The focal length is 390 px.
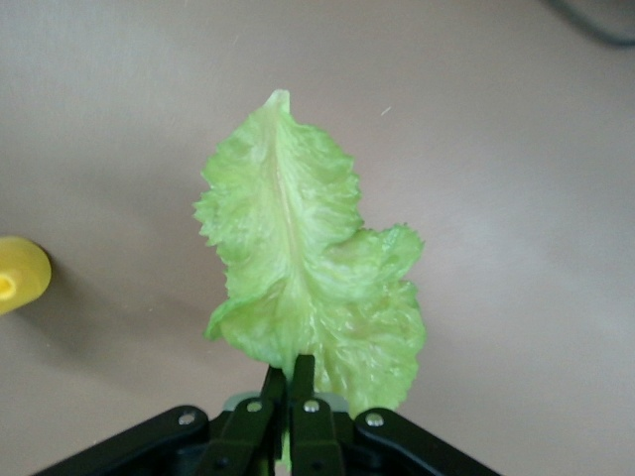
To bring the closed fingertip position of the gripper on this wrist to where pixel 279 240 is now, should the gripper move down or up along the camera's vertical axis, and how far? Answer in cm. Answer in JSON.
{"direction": "up", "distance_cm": 5.9}

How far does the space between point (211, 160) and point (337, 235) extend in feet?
0.18

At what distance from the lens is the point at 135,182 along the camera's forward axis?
0.886ft

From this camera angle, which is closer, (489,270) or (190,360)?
(190,360)

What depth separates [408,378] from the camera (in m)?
0.16

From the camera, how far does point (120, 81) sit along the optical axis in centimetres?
26.0

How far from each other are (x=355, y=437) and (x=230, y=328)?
0.06 metres

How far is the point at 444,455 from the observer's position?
3.73 inches

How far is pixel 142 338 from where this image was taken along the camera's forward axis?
11.16 inches

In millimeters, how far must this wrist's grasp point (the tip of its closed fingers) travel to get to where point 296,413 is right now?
50

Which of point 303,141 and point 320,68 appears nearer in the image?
point 303,141

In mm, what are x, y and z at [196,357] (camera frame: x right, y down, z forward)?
(-93, 90, 291)

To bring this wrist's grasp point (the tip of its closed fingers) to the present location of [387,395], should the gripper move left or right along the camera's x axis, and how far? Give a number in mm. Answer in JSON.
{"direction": "right", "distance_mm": 39}

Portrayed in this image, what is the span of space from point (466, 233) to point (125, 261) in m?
0.26

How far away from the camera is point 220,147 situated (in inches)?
5.65

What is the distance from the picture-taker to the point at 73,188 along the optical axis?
0.26 metres

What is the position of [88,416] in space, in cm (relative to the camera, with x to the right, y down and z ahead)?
(-17.3, 13.3, 28.5)

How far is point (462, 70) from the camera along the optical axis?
0.30 meters

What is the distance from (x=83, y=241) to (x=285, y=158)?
20.5 centimetres

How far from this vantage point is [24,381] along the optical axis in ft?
0.90

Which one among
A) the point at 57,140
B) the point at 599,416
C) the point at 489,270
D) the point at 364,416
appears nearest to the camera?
the point at 364,416

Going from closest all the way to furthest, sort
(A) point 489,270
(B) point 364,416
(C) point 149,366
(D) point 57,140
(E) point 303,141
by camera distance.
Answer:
(B) point 364,416 < (E) point 303,141 < (D) point 57,140 < (C) point 149,366 < (A) point 489,270

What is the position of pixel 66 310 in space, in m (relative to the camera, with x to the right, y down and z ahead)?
(-0.182, 0.051, 0.273)

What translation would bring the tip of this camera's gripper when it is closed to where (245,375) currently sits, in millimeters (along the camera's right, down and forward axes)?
(-47, 46, 134)

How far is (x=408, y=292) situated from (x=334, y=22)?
21.9cm

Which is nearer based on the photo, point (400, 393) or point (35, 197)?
point (400, 393)
